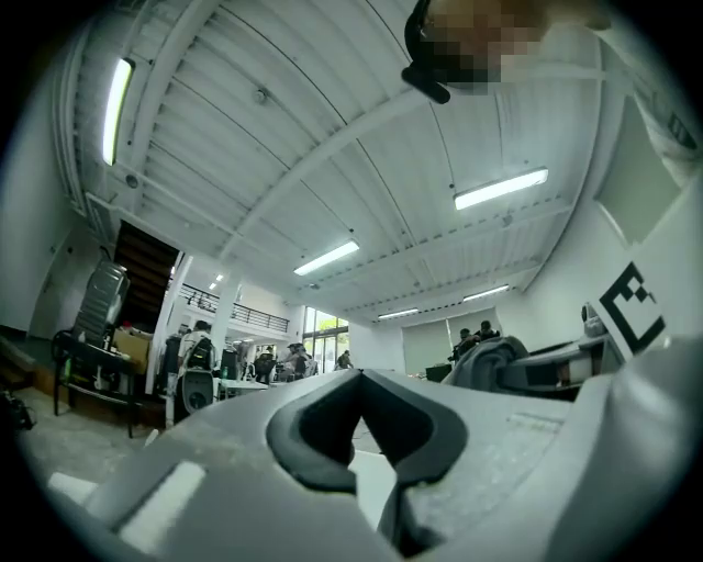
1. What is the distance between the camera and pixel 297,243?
Around 242.3 cm.
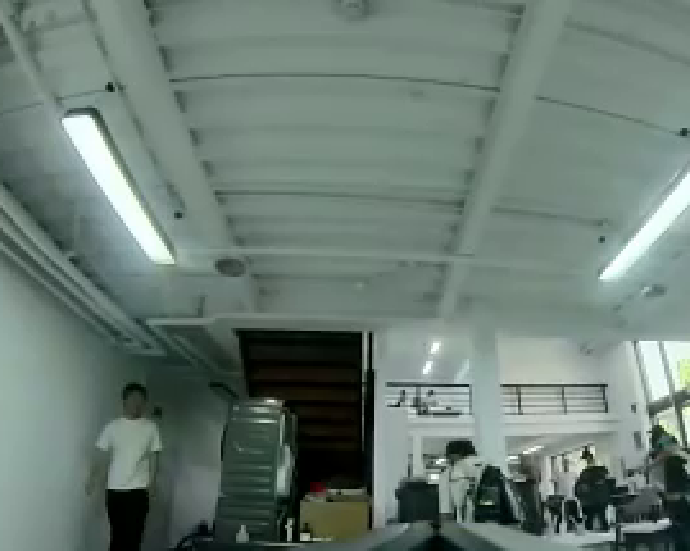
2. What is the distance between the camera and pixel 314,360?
Around 391.1 cm.
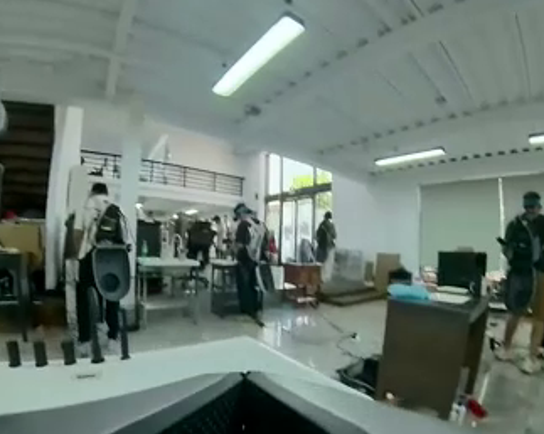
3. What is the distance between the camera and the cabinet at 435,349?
Around 107.3 cm.
